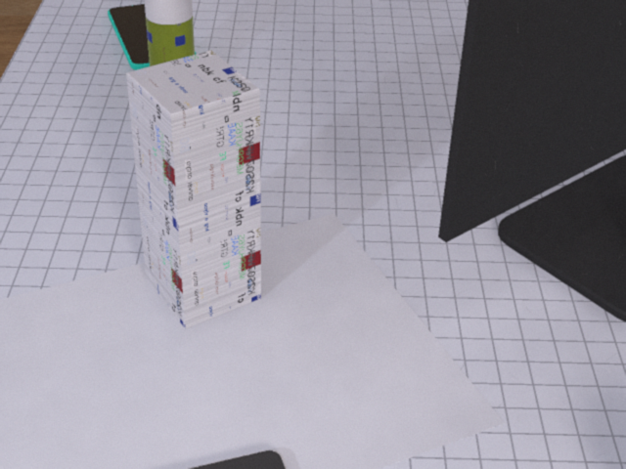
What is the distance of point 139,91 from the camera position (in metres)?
0.715

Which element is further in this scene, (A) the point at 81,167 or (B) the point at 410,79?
(B) the point at 410,79

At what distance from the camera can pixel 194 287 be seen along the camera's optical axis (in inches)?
30.71

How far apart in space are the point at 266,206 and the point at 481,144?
0.308m

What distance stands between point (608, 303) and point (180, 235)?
35.5 cm

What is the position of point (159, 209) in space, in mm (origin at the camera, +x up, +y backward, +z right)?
(19, -759, -116)

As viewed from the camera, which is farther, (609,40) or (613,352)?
(613,352)

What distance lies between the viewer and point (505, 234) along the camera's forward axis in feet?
2.940

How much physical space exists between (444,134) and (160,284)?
37.8 cm

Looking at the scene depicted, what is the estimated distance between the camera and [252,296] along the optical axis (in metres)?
0.824

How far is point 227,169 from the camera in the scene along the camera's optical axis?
0.735 meters

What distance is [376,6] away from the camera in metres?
1.294

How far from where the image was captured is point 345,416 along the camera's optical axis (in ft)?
2.396

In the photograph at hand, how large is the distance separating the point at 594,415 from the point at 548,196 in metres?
0.266

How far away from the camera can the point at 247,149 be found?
0.736 meters

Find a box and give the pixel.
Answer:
(198, 184)

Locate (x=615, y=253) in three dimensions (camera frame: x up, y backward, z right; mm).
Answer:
(-17, -877, 264)

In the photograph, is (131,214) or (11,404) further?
(131,214)
